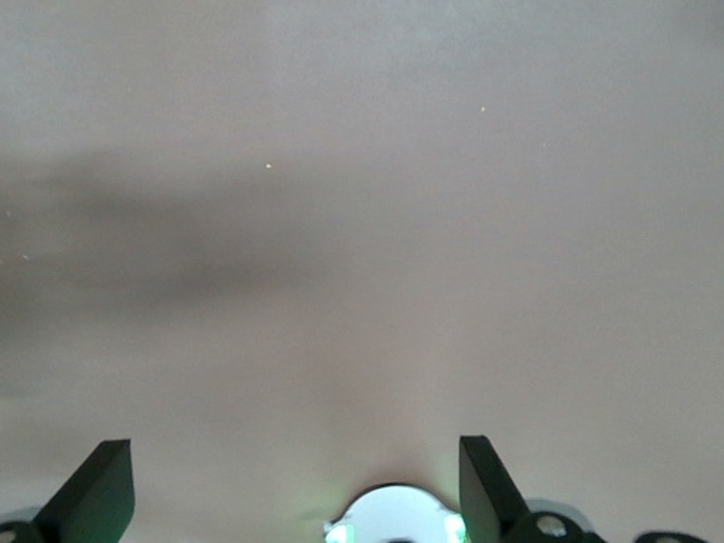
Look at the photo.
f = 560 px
> is the spot at pixel (272, 195) nearer to camera compared to the spot at pixel (495, 396)
(Y/N)
Y.
> is the spot at pixel (507, 109) nearer to camera compared to the spot at pixel (203, 452)
(Y/N)
Y.
> is the spot at pixel (422, 179) nearer to camera compared to the spot at pixel (243, 433)
(Y/N)
Y.
> depth of the spot at pixel (182, 196)
A rough figure will do.
Looking through the camera, the spot at pixel (182, 196) is about 63 centimetres away.
